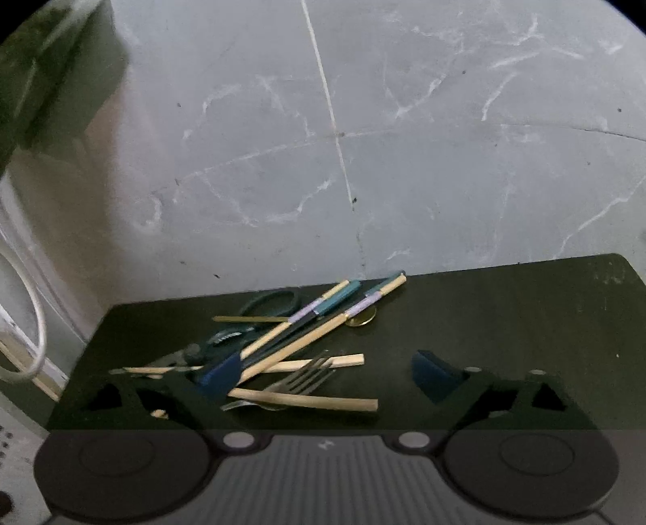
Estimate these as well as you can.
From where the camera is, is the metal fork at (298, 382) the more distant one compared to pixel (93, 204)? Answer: No.
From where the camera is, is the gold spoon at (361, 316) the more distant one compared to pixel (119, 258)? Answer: No.
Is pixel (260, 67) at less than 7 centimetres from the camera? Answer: No.
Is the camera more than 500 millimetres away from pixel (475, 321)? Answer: No.
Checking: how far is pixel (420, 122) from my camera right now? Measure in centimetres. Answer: The depth is 18.6 centimetres.
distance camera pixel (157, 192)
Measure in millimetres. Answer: 241 millimetres from the camera.
